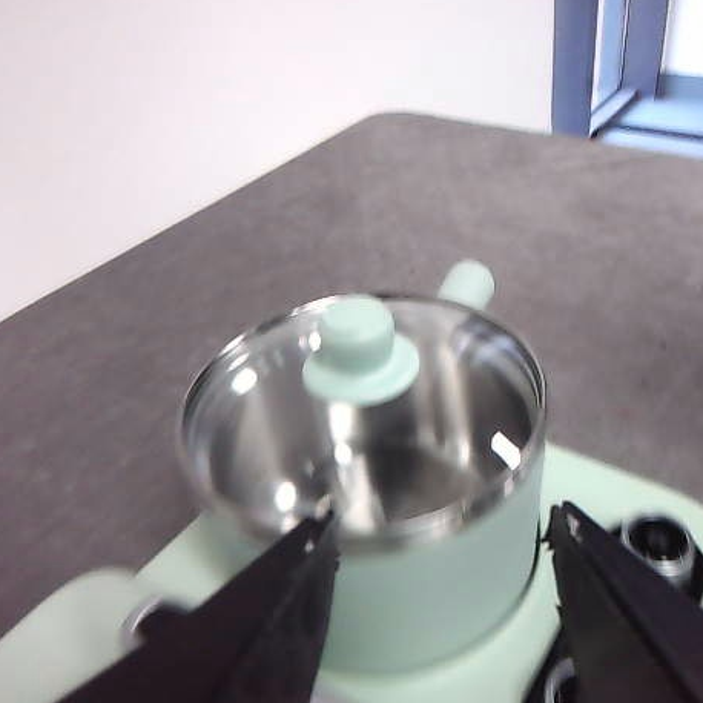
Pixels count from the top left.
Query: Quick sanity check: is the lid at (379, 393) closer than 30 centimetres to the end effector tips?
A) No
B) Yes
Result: B
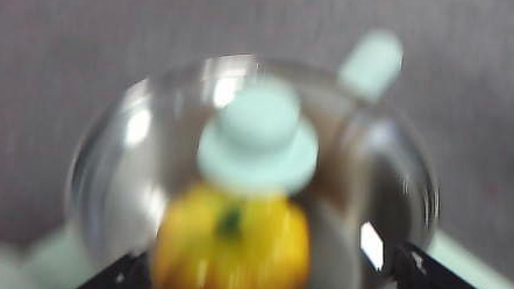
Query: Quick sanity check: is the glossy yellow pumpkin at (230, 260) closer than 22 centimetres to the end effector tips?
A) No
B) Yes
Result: B
